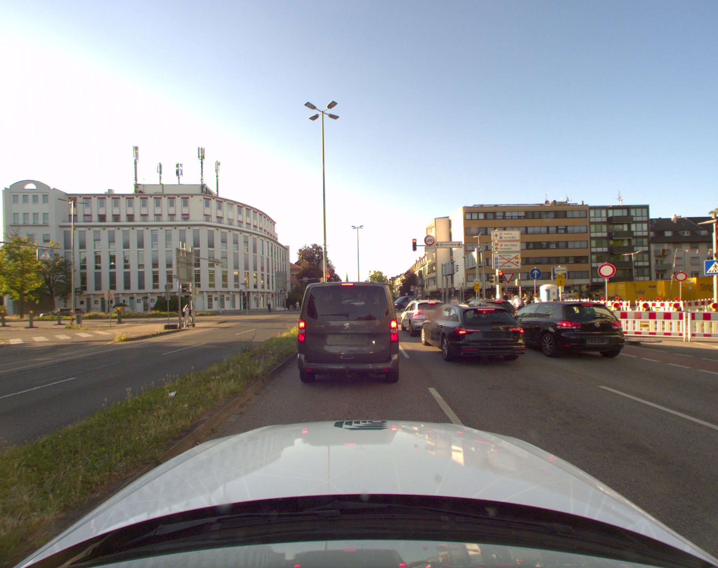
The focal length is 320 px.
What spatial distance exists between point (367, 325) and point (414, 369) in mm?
2152

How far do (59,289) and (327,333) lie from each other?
64.6 metres

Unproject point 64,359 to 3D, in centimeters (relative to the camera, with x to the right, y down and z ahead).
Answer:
(-920, 235, 988)

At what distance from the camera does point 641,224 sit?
2432 inches

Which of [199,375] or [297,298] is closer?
[199,375]

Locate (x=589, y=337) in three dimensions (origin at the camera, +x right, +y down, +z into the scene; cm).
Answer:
(562, 130, 788)

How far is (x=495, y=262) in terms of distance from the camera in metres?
22.3

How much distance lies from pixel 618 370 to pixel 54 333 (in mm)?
32803

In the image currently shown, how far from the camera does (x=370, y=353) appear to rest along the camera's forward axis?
5.56 m

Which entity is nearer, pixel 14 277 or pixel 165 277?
pixel 14 277

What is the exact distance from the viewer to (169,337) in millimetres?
16089

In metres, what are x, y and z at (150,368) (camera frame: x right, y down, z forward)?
(-5.15, 2.06, 7.81)

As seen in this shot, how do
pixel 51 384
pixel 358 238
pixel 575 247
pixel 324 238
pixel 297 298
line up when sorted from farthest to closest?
pixel 297 298
pixel 575 247
pixel 358 238
pixel 324 238
pixel 51 384

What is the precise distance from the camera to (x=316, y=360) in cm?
557

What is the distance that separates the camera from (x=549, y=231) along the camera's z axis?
60.6 meters

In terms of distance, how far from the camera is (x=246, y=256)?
211ft

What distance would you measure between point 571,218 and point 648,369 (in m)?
64.8

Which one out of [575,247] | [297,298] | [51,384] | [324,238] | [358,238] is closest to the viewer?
[51,384]

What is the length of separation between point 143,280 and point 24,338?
1562 inches

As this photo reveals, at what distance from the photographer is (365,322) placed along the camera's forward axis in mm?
5592

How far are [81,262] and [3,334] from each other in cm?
4483

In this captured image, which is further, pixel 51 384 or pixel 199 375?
pixel 51 384

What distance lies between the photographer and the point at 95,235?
56.0 meters
